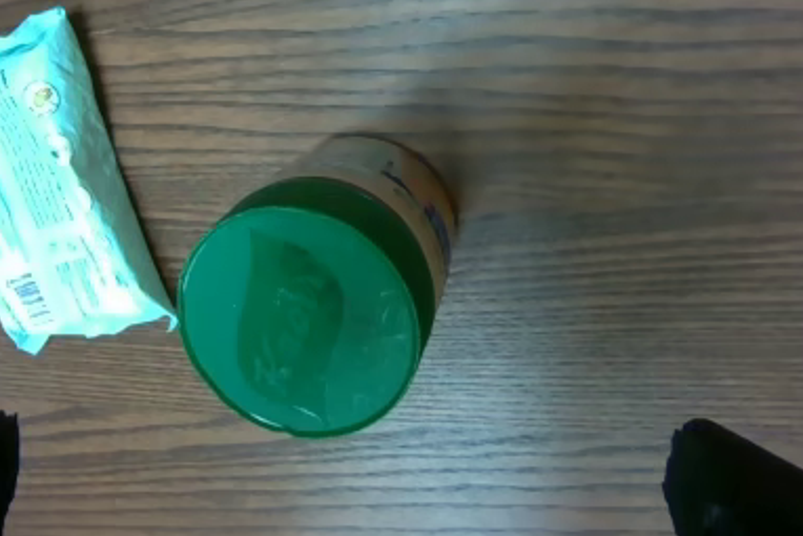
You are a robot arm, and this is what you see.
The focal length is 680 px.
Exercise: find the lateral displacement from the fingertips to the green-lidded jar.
left 0.3in
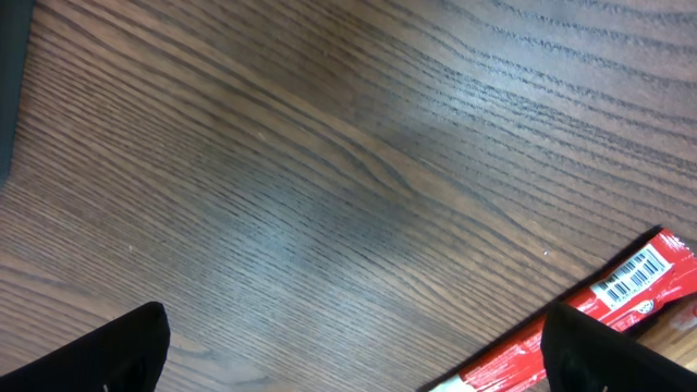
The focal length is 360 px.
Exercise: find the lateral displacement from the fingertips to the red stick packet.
right 5.7in
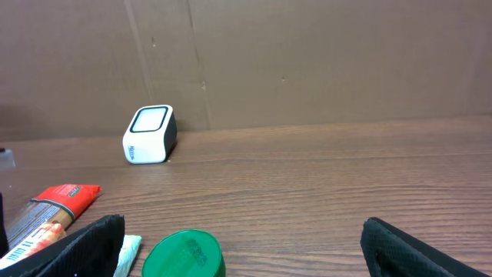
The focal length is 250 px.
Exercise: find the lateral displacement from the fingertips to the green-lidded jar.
left 1.9in
